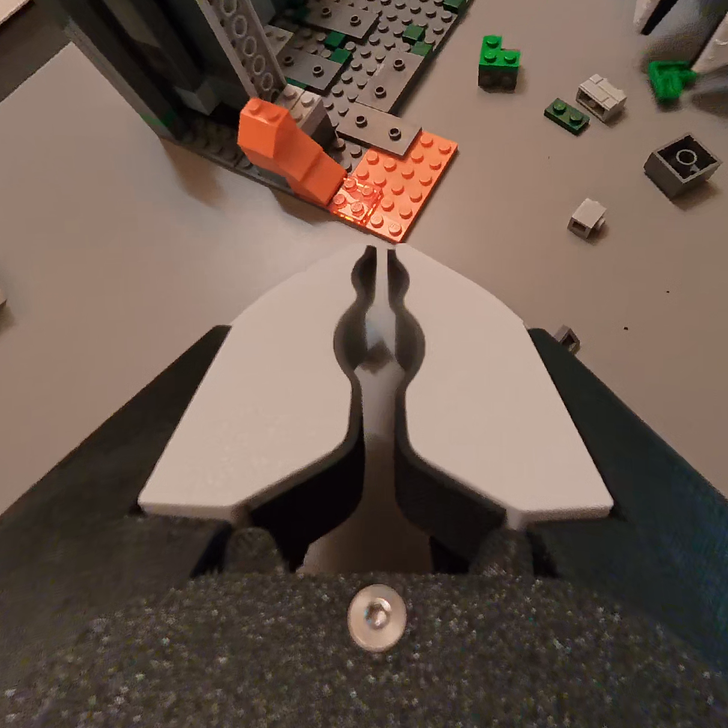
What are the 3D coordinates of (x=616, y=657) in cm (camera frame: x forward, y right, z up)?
(5.1, 2.4, -2.7)

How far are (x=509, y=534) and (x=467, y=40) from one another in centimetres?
21.3

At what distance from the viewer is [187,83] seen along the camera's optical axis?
18.4 cm

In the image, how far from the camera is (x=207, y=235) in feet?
0.639

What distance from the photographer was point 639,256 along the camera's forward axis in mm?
160

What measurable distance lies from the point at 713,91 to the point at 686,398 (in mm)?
123

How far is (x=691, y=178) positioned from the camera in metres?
0.151

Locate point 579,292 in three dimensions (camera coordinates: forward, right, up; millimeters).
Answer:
(162, 74, 25)

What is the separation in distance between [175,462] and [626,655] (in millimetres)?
58

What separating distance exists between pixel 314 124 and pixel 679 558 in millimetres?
172

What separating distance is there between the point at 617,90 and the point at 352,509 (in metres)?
0.183

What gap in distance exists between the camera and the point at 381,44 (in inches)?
7.80

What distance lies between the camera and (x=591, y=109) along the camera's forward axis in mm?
174

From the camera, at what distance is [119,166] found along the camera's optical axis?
8.34 inches

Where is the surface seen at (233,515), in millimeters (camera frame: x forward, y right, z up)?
(67, -16, -19)

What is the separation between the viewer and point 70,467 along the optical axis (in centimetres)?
7.2

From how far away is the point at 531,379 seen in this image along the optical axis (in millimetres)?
84
